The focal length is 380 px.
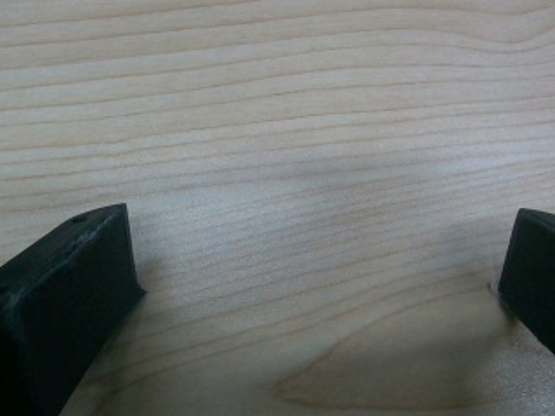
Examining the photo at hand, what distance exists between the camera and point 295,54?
5.15 inches

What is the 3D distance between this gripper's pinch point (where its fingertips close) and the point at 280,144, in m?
0.029

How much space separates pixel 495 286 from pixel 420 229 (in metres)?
0.023

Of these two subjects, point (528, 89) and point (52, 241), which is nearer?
point (52, 241)

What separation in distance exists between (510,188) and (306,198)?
5.9 centimetres

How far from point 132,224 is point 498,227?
102 millimetres

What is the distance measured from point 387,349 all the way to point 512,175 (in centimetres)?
6.3

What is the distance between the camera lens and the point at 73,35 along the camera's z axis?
0.138m

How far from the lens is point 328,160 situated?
113mm

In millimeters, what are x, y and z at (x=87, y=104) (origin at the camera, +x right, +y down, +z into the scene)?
(-62, -34, 124)

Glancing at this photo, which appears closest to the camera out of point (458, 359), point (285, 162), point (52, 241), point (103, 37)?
point (52, 241)

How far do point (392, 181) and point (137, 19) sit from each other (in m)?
0.110

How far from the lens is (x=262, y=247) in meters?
0.102

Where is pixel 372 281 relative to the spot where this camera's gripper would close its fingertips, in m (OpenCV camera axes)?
(0.013, 0.012, -0.016)

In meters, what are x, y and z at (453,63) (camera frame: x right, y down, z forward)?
(0.060, -0.050, 0.128)

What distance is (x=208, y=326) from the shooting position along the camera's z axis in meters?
0.094

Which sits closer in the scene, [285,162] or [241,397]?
[241,397]

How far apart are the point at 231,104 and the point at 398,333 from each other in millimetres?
84

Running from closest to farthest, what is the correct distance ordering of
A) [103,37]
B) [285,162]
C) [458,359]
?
[458,359]
[285,162]
[103,37]

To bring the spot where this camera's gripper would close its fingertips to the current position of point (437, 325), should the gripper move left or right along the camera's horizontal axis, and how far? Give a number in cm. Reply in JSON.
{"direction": "right", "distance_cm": 2.9}

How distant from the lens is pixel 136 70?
130mm

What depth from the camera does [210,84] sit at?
0.126m

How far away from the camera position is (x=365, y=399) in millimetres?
87

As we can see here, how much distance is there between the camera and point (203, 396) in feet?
0.289

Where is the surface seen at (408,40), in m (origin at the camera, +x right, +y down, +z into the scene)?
(0.047, -0.060, 0.133)

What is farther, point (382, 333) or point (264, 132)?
point (264, 132)

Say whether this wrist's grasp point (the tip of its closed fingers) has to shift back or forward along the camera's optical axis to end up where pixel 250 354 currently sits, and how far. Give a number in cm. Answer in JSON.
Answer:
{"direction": "back", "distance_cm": 2.2}
